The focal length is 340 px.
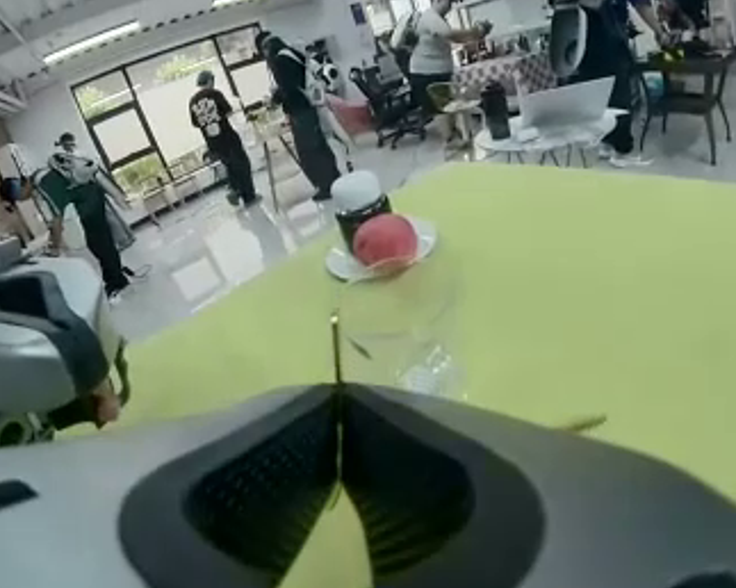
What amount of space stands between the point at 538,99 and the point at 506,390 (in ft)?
3.116

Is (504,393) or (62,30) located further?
(62,30)

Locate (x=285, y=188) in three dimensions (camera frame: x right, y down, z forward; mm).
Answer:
(-880, -1119, 3489)

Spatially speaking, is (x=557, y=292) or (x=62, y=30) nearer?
(x=557, y=292)

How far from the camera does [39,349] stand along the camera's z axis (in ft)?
0.266

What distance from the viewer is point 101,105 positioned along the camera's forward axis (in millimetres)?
3272

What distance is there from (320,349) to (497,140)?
1011 millimetres

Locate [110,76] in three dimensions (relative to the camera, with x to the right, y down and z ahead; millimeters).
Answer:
(-3343, -2659, 3140)

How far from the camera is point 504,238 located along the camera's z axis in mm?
401

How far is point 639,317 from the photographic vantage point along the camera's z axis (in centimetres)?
25.8

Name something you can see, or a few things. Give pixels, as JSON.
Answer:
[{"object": "spoon", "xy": [336, 345]}]

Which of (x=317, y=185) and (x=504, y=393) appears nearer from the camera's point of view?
(x=504, y=393)

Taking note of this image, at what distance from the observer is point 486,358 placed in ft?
0.933

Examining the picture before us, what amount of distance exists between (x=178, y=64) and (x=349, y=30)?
2.365 m

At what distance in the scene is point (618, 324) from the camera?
0.262 metres

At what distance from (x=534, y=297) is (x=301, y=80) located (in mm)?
2709

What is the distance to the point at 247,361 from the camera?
364 millimetres

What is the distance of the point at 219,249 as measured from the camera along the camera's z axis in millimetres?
2793
